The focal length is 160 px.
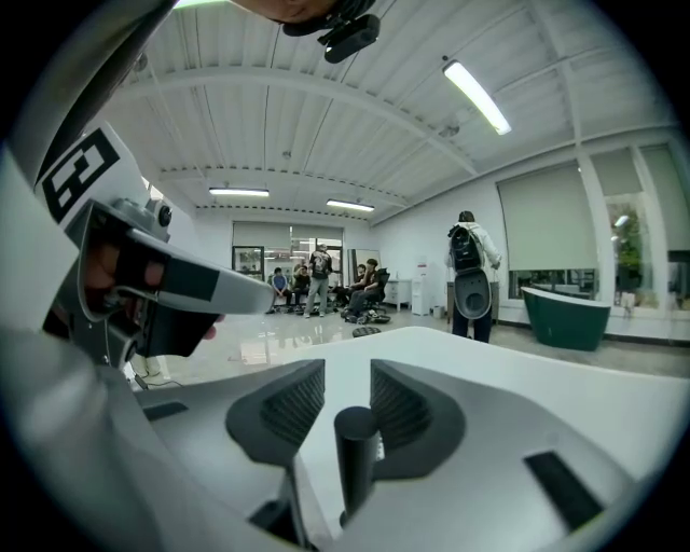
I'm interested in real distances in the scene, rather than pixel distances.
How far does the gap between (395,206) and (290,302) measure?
408.1 centimetres

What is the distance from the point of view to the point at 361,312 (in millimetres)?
3384

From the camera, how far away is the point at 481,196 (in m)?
2.39

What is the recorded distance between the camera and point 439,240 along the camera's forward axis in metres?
3.34

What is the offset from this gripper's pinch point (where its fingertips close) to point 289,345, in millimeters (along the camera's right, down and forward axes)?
(-737, 835, 1892)

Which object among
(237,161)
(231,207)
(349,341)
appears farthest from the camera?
(231,207)

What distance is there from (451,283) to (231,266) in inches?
205.92

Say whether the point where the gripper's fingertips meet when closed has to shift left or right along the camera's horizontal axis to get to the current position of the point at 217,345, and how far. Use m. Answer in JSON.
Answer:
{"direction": "left", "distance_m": 1.728}

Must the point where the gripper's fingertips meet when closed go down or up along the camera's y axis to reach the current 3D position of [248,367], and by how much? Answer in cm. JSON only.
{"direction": "down", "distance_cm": 84.8}

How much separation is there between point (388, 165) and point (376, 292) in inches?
102.07

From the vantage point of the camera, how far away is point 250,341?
206.2 cm

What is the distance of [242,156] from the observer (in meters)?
2.09

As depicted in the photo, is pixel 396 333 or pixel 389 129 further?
pixel 389 129

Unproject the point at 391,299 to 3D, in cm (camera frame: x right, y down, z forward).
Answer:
(121.5, 55.3, 419.8)

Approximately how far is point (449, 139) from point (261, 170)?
3259mm

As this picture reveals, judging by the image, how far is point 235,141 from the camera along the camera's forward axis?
173.3 cm

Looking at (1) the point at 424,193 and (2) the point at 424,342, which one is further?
(1) the point at 424,193

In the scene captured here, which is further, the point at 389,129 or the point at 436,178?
the point at 436,178

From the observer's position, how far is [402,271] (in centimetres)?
442.9

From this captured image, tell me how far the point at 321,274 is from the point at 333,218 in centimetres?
238.6

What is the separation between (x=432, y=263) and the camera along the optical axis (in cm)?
352.9

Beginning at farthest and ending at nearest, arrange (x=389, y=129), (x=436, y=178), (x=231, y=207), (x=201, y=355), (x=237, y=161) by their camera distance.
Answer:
(x=231, y=207), (x=436, y=178), (x=237, y=161), (x=389, y=129), (x=201, y=355)

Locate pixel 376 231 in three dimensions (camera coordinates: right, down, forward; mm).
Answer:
(1077, -1643, 5509)

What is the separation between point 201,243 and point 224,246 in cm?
71.8

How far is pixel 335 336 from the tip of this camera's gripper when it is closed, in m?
2.38

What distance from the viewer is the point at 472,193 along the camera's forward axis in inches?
99.86

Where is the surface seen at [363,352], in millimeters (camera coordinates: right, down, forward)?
(78, 321, 672)
